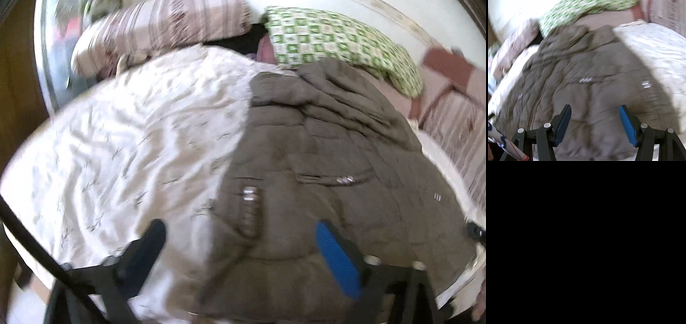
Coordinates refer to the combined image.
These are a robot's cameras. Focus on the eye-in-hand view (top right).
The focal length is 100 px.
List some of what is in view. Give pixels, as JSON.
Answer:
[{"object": "striped quilt", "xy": [683, 12]}]

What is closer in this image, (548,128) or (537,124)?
(548,128)

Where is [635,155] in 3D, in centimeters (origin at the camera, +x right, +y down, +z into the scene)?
(6.8, 11.1, 9.7)

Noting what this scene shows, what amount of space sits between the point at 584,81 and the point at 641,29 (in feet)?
1.55

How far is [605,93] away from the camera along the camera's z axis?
0.17 metres

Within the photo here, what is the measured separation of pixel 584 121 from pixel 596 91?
0.06 m

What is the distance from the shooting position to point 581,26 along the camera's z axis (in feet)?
1.34

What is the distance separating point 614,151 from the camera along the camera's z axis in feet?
0.32

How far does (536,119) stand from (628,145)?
0.18 metres

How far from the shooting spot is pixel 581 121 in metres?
0.15

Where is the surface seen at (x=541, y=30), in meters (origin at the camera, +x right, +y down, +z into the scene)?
(-0.371, -0.399, 0.638)

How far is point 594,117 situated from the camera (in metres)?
0.15

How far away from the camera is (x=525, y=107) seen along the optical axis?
0.701 ft

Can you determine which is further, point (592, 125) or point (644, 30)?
point (644, 30)

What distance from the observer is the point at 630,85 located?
0.16m

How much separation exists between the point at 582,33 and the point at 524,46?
0.70 m

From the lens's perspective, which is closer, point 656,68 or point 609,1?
point 656,68

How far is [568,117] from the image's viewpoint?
9.8cm
